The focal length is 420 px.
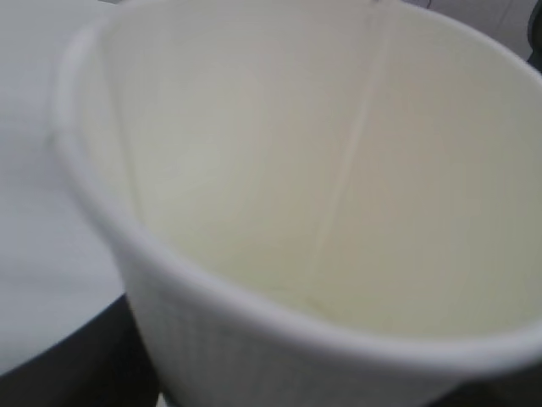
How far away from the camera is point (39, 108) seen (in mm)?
344

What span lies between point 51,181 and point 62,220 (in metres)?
0.038

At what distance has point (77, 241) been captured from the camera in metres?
0.254

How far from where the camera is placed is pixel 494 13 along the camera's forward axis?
3.273 feet

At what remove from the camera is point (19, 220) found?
0.845ft

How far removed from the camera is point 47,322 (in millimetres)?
214

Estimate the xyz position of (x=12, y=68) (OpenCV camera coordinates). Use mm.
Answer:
(-233, -109, 377)

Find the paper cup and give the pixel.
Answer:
(322, 213)

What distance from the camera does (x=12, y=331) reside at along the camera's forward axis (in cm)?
20.7

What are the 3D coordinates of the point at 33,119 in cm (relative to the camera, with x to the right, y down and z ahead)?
(-18.7, -5.5, 33.1)

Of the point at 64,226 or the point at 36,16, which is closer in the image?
the point at 64,226

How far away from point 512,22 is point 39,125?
1063 millimetres

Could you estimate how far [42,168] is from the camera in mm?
294

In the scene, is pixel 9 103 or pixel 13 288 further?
pixel 9 103

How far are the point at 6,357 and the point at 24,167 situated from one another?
141 mm

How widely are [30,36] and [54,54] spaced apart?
4.6 centimetres

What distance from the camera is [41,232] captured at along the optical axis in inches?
10.00
